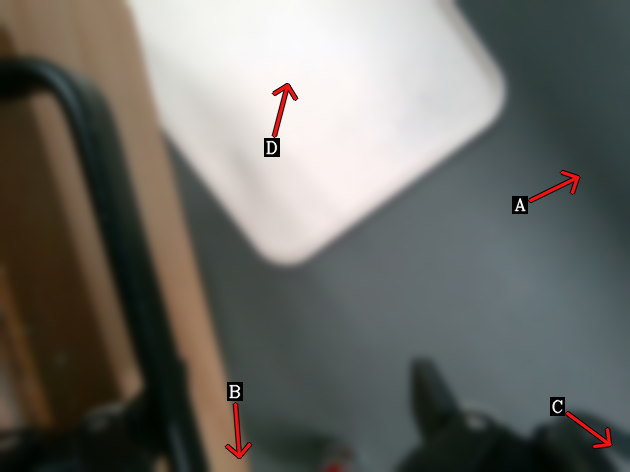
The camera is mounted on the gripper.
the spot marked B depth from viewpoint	218 mm
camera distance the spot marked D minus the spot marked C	242 mm
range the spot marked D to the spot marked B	299 mm
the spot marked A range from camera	340 mm
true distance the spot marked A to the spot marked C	300 mm
